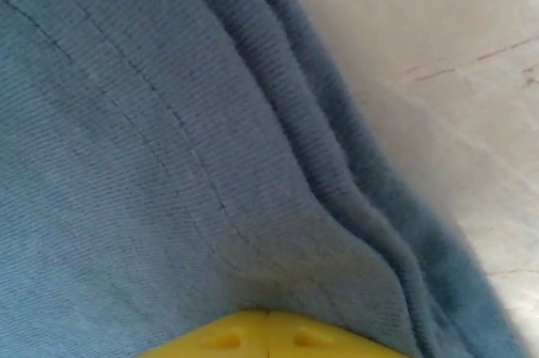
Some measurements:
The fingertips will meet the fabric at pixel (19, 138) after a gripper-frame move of 3.2 centimetres left, 3.8 centimetres up and 0.3 centimetres back.
